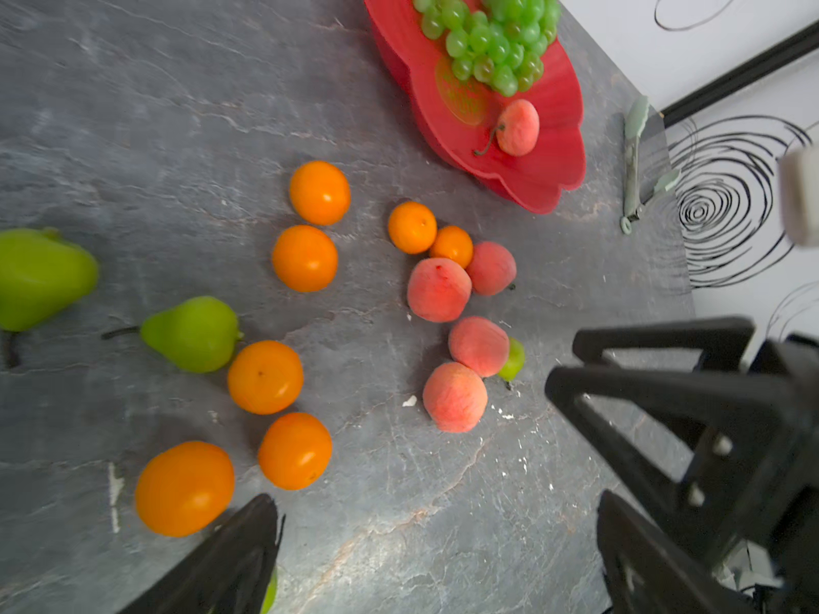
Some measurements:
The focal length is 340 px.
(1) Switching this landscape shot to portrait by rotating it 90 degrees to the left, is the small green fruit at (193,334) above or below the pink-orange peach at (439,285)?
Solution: below
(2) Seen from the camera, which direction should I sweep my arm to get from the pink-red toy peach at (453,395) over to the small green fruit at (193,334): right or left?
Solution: left
